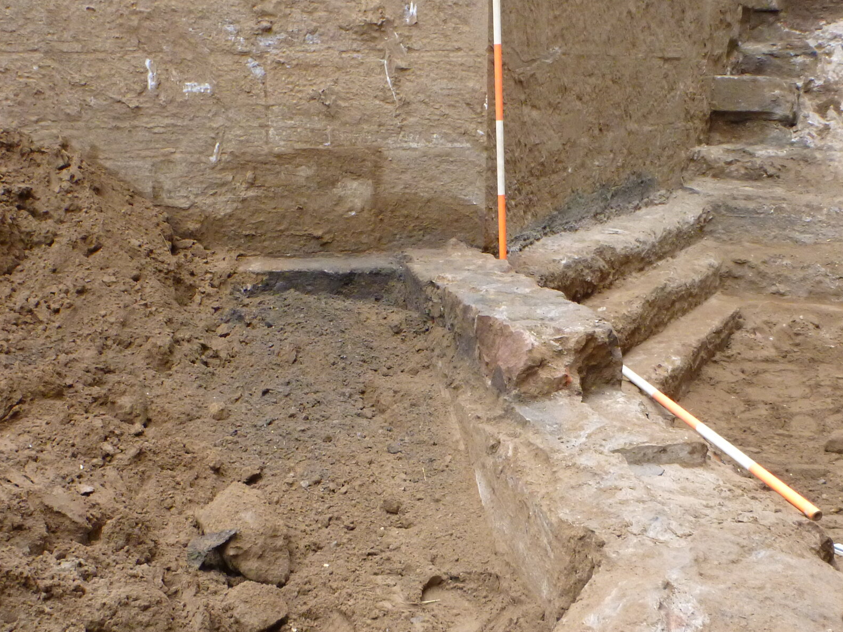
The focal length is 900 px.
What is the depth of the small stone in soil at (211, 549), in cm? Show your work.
Opposite edges: (187, 563), (237, 531)
Physical size ≈ 13.0 cm
Size in the image = √((237 − 187)² + (563 − 531)²) = 59 px
Depth = focal length × physical size / size in the image = 900 × 13.0 / 59 = 198.3 cm
